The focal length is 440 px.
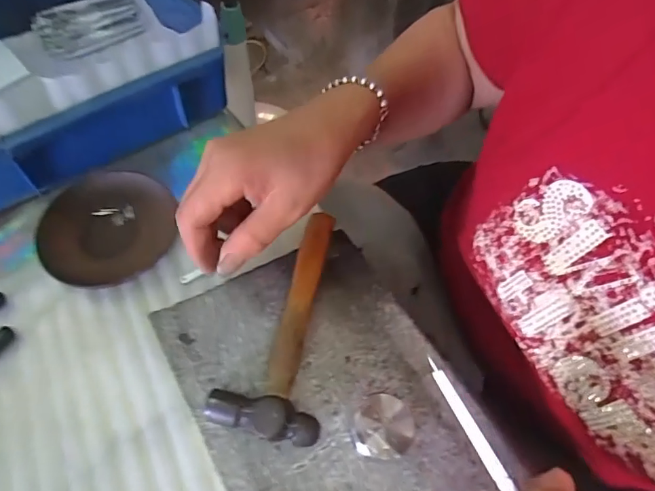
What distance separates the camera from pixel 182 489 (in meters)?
0.29

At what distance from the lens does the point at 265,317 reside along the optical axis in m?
0.29

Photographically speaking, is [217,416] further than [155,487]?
No

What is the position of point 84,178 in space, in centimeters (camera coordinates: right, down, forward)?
(-22.5, -6.2, 38.9)

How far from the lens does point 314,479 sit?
25.1 cm

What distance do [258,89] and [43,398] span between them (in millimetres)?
1103

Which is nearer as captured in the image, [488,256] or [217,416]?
[217,416]

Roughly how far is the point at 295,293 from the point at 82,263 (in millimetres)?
192

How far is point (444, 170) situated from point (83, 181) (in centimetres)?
42.2

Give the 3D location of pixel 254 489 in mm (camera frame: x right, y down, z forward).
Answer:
(-41, 134, 245)

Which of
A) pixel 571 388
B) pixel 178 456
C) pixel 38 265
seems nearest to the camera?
pixel 571 388

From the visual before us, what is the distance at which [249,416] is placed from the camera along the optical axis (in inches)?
9.63

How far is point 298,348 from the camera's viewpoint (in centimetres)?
27.2

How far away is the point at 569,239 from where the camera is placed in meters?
0.25

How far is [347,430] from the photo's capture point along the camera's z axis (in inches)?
10.48

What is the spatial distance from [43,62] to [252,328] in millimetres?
432

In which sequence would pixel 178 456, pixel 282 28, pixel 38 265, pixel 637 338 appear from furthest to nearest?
pixel 282 28 → pixel 38 265 → pixel 178 456 → pixel 637 338

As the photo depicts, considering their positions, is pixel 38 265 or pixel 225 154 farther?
pixel 38 265

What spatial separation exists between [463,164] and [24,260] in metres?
0.50

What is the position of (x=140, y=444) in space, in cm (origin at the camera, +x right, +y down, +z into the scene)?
(-12.9, 13.7, 29.8)

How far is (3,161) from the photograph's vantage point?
32.3 centimetres

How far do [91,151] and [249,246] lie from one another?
0.735 feet

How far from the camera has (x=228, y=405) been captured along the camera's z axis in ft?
0.81
